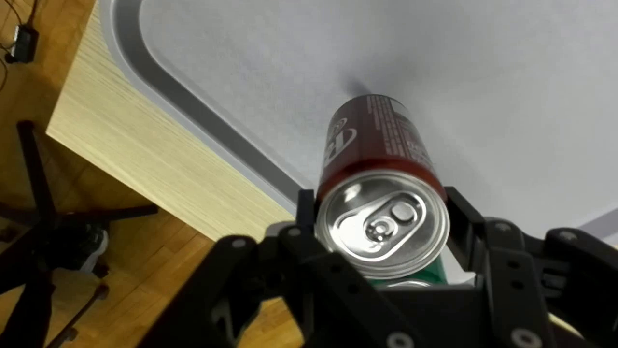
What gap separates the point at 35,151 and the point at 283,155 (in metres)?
1.297

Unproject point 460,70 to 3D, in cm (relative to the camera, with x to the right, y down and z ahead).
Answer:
(10.5, -7.0, 24.9)

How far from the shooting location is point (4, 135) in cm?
125.5

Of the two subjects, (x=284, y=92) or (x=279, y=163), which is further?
(x=279, y=163)

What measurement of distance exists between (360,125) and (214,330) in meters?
0.122

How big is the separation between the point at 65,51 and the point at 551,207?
4.166ft

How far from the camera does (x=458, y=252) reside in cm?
14.3

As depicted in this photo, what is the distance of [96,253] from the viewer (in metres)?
1.331

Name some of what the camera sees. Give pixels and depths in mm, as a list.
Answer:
- can (378, 133): 164 mm

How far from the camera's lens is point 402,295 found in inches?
3.63

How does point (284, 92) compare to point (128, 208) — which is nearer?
point (284, 92)

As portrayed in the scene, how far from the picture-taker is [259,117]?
0.291m

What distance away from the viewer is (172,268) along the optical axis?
60.08 inches

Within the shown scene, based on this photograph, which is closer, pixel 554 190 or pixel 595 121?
pixel 595 121

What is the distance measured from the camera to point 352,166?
0.470 ft

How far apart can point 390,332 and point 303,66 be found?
0.734 feet

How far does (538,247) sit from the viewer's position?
12.0cm

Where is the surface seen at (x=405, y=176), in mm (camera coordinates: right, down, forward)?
(36, 2, 137)
